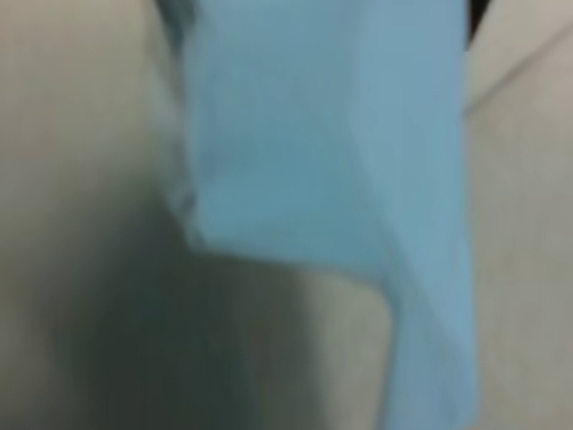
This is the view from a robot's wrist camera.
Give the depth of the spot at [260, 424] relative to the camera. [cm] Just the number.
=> 12.9
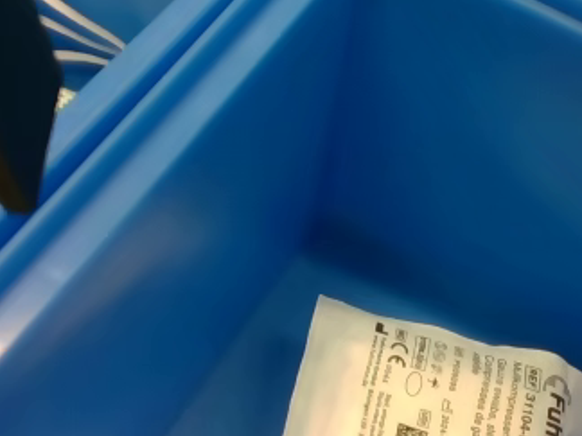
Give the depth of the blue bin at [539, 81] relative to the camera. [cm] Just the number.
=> 26.3
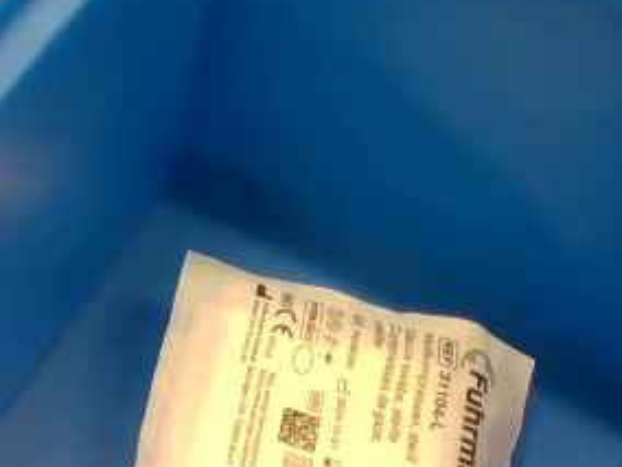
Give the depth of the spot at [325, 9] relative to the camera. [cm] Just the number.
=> 28.9
